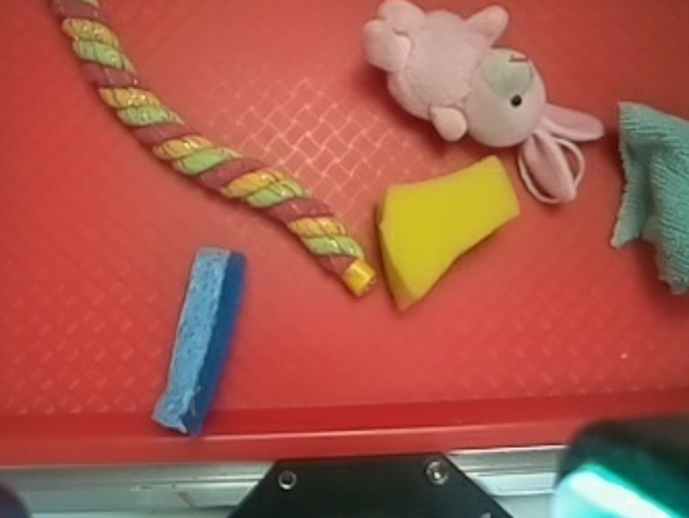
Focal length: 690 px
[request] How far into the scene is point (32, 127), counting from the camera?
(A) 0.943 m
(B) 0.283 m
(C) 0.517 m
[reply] B
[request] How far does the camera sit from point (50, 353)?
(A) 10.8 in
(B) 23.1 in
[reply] A
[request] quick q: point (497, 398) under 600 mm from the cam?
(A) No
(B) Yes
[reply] B
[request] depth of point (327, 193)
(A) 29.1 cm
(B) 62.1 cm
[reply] A
